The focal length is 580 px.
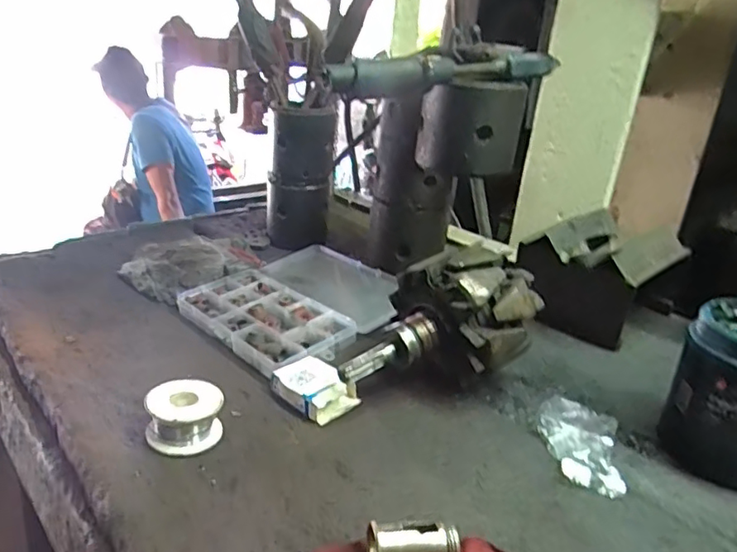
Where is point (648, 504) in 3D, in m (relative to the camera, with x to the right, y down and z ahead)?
(0.176, 0.145, 0.382)

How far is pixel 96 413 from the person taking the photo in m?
0.409

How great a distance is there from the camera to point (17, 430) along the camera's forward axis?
453mm

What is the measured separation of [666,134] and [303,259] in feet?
2.270

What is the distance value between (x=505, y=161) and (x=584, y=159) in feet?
1.063

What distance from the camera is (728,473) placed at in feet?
1.305

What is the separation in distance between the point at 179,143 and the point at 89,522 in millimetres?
1885

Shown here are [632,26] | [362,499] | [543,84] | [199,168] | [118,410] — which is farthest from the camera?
[199,168]

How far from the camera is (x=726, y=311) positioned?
17.13 inches

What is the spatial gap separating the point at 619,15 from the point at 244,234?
21.07 inches

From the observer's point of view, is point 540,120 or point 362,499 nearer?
point 362,499

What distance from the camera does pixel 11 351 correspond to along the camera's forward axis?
49.9cm

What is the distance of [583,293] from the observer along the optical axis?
55.0 cm

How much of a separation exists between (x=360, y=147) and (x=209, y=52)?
6.057 feet

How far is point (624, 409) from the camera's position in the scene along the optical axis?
47.1cm

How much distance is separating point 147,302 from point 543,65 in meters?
0.449

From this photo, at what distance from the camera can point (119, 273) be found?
24.31 inches

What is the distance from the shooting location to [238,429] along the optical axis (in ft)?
1.389

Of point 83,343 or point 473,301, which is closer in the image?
point 473,301

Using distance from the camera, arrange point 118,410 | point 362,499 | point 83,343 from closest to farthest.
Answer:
point 362,499, point 118,410, point 83,343

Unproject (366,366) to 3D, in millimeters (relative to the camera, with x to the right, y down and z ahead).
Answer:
(-2, 67, 426)

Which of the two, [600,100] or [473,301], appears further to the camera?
[600,100]

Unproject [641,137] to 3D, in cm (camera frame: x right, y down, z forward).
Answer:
(46.2, -23.6, 102.5)
